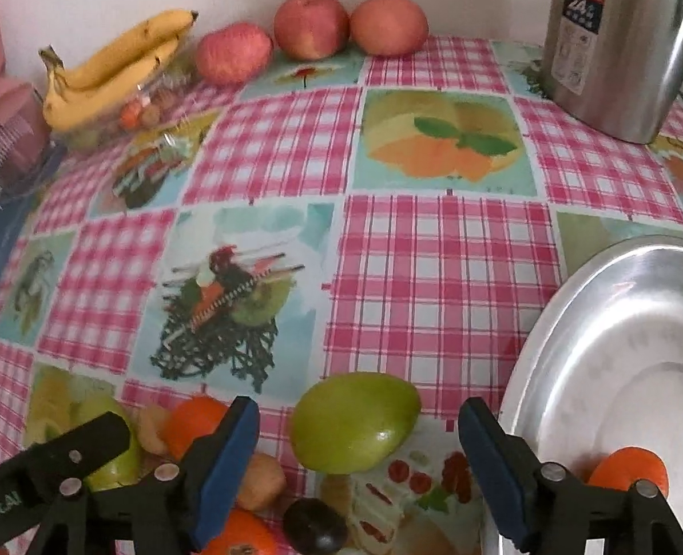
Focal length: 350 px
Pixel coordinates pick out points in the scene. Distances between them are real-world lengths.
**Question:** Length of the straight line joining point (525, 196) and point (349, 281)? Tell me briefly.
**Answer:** Straight-line distance, point (525, 196) to point (349, 281): 11.8 centimetres.

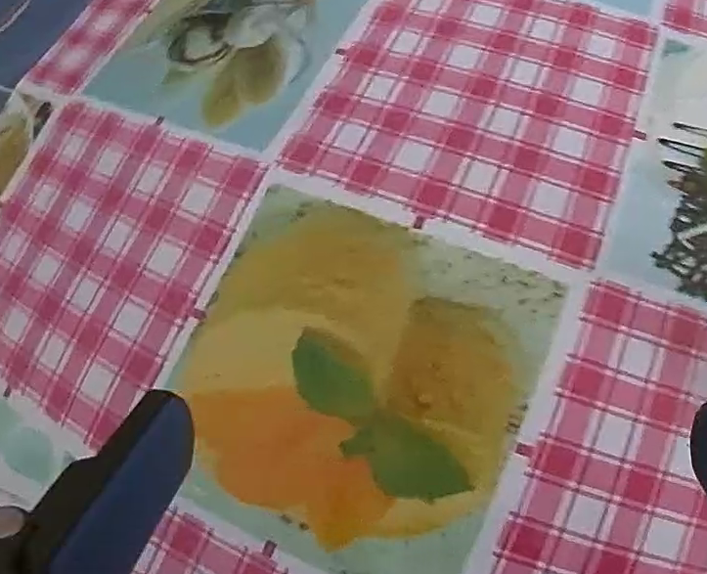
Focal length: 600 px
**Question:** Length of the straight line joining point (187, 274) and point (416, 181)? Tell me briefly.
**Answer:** Straight-line distance, point (187, 274) to point (416, 181): 9.0 centimetres.

